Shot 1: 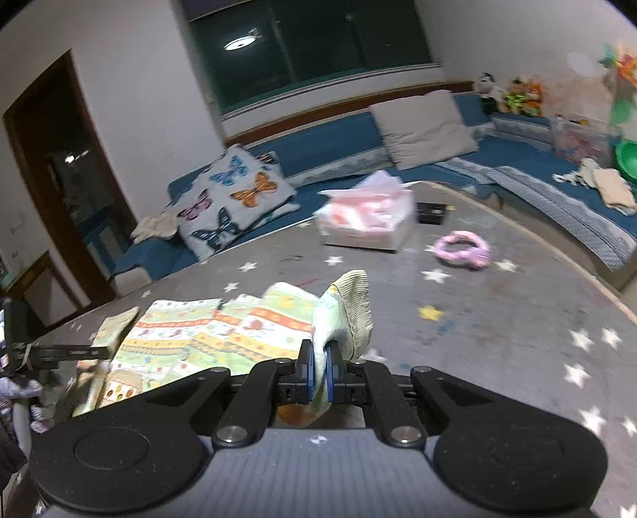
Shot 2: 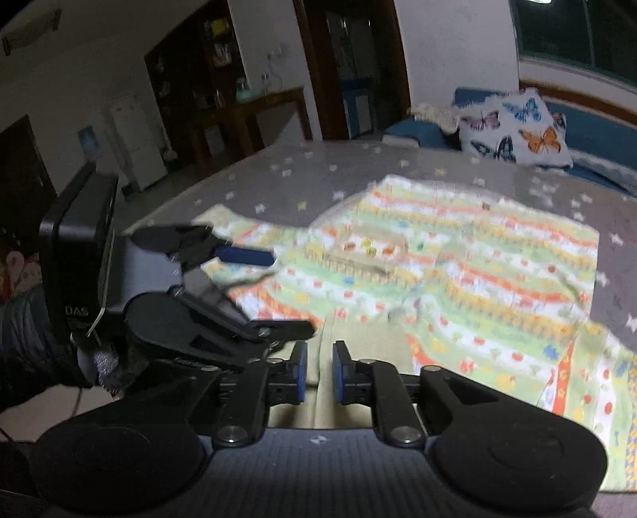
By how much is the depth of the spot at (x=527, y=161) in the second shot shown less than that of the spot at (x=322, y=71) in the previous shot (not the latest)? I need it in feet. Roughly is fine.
3 ft.
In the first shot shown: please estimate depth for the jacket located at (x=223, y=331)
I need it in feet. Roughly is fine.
1 ft.
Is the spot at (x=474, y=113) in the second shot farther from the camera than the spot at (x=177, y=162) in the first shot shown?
No.
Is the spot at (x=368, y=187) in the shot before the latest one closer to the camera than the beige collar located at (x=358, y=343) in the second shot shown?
No.
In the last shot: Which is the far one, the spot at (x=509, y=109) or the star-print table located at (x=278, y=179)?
The spot at (x=509, y=109).
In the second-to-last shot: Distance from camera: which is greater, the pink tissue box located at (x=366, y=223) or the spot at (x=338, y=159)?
The spot at (x=338, y=159).
